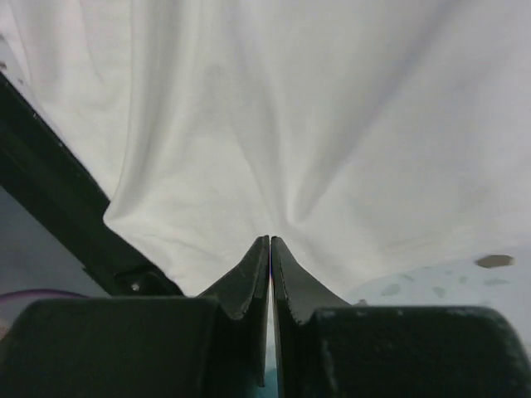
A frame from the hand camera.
### does the white cloth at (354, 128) fall within 17 cm of gripper tips
yes

